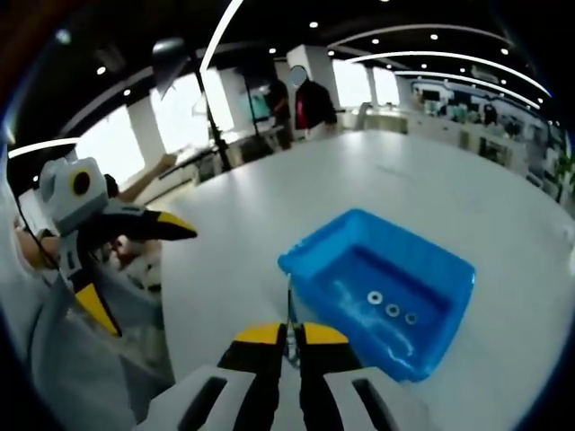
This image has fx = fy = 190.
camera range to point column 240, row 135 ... 2.10 m
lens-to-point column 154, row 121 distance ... 2.59 m
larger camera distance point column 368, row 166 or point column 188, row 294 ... Point column 368, row 166
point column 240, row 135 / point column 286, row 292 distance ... 2.34 m
